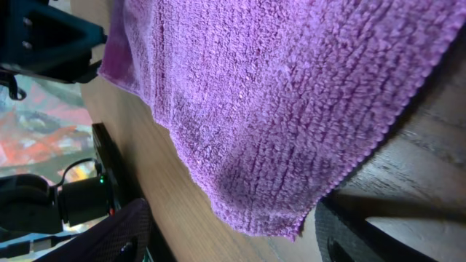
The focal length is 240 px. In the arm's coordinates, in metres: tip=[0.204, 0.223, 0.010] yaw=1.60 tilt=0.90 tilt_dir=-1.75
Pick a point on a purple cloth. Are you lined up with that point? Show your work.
Purple cloth: at (277, 82)
Going straight down, the gripper lands at: (267, 198)
Error right in the picture ≈ 0.000 m
Error up in the picture ≈ 0.052 m
Picture right, in the arm's axes = (cos(yaw), sin(yaw)) = (cos(1.60), sin(1.60)) = (-0.029, 1.000)
Picture up, in the arm's axes = (-sin(yaw), cos(yaw)) = (-1.000, -0.029)
Move = error right × picture right + error up × picture up = 0.000 × (-0.029, 1.000) + 0.052 × (-1.000, -0.029) = (-0.052, -0.002) m
Goal = tip + move = (0.204, 0.223) + (-0.052, -0.002) = (0.152, 0.221) m
Length of the move = √((-0.052)² + (-0.002)²) = 0.052 m
Lined up (within 0.02 m)? 0.052 ≥ 0.02, so no
